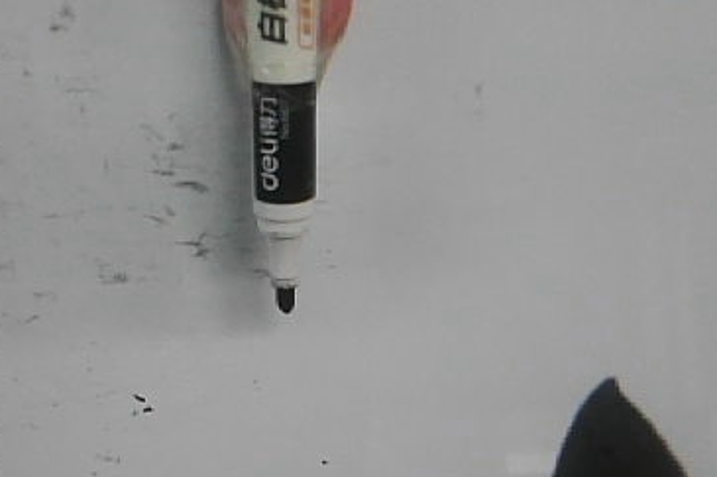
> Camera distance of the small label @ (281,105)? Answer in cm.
Around 21.2 cm.
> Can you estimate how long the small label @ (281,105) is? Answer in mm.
Around 27 mm.
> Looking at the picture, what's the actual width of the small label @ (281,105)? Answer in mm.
Around 14 mm.
